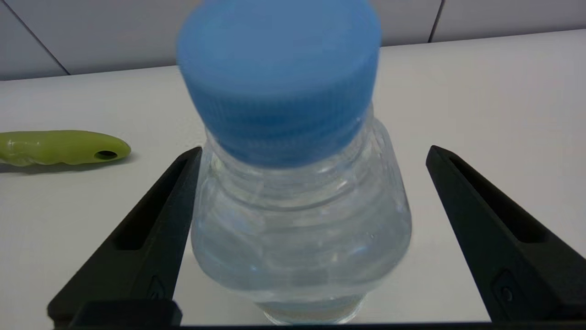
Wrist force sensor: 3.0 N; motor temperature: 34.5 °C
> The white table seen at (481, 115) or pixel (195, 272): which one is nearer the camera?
pixel (195, 272)
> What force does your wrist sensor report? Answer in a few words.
3.0 N
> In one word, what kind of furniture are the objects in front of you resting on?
Table
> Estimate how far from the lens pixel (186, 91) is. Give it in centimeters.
29.8
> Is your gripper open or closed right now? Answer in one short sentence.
My gripper is open.
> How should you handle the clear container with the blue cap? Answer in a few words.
Grip it gently and keep it upright.
